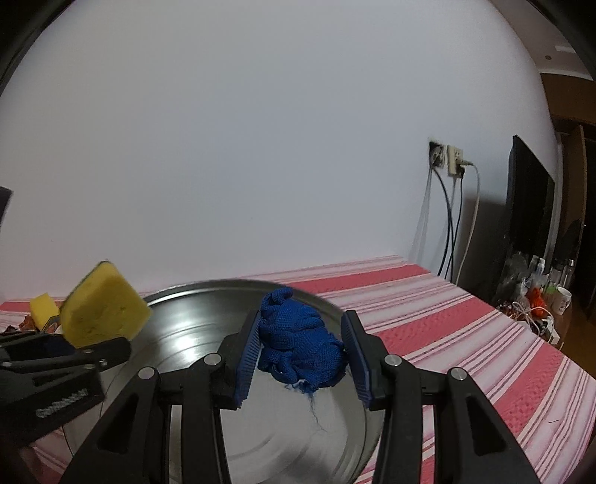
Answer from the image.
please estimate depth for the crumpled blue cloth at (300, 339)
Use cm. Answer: 10 centimetres
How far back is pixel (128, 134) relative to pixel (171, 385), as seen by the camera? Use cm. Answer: 21 centimetres
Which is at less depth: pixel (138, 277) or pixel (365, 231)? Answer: pixel (138, 277)
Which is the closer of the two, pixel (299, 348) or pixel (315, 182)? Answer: pixel (299, 348)
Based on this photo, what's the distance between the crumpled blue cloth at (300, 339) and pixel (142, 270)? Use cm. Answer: 39 centimetres
